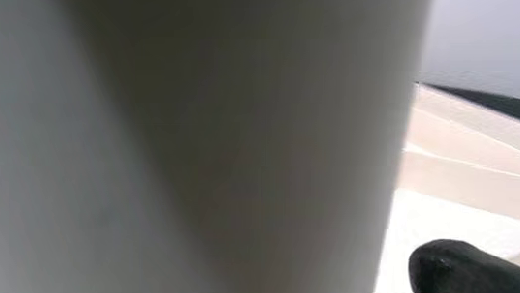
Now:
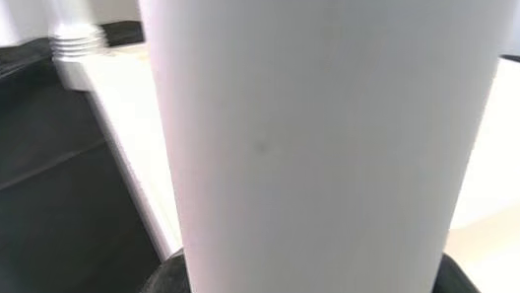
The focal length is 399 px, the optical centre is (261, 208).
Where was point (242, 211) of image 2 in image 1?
out of view
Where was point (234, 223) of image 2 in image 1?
out of view
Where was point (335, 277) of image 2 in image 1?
out of view
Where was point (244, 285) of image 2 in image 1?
out of view
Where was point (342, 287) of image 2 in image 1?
out of view
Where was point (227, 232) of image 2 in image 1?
out of view
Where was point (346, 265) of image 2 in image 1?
out of view
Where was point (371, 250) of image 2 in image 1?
out of view
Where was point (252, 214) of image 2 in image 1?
out of view
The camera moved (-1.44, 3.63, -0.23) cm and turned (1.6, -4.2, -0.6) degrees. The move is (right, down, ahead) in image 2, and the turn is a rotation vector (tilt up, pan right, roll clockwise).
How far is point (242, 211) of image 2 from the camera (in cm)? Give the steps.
Same point in image 1: out of view, so can't triangulate
Depth by eye ≈ 5.2 cm
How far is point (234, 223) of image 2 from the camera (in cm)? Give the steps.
Same point in image 1: out of view, so can't triangulate
Depth by eye ≈ 5.3 cm
